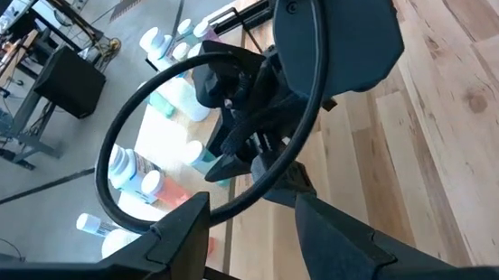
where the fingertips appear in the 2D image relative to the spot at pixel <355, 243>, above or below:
Above.
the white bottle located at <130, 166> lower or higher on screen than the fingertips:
Higher.
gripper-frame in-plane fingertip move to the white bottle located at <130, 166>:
Left by 130 millimeters / down by 74 millimeters.
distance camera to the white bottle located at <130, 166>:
344 millimeters.
